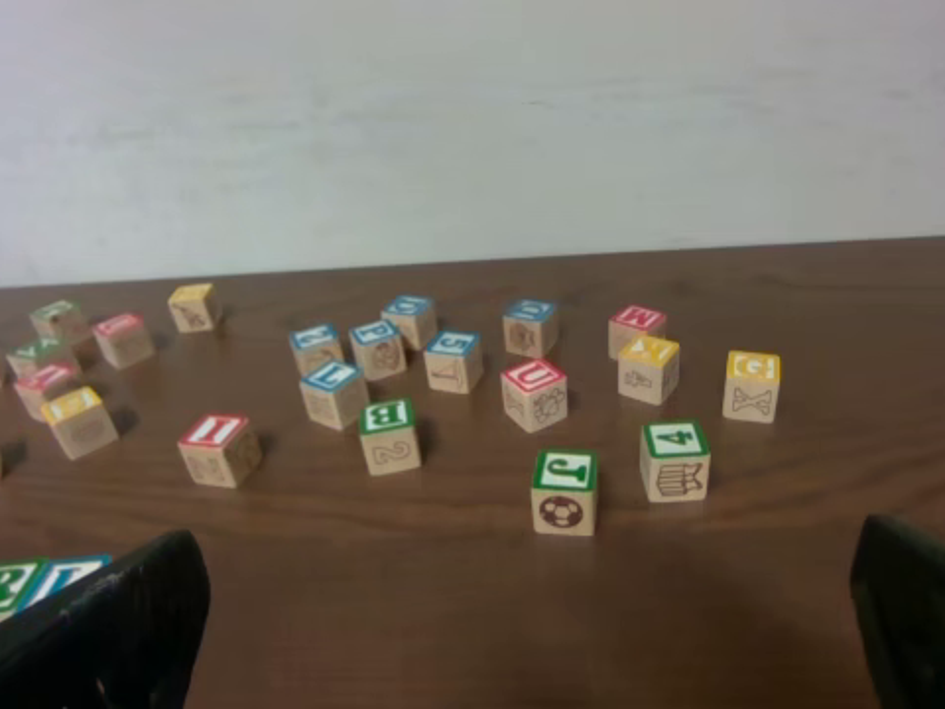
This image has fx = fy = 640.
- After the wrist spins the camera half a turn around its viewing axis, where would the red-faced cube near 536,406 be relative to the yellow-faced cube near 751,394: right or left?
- Right
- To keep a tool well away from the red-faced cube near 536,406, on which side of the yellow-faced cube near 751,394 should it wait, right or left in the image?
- Right
